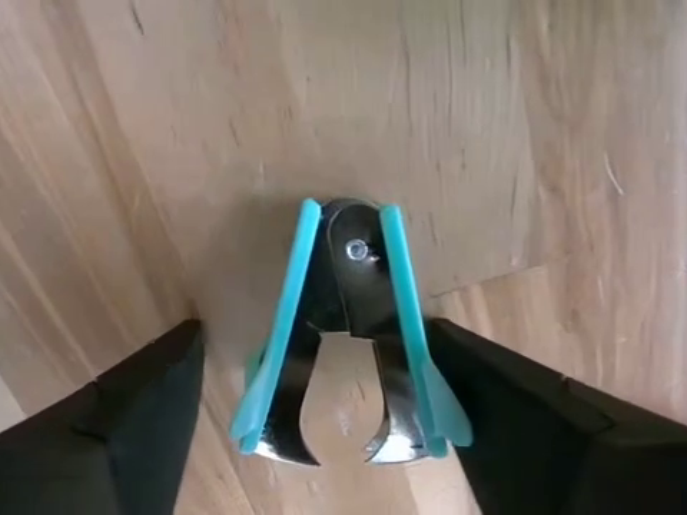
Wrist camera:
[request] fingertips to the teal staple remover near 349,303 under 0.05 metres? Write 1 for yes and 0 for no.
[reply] 1
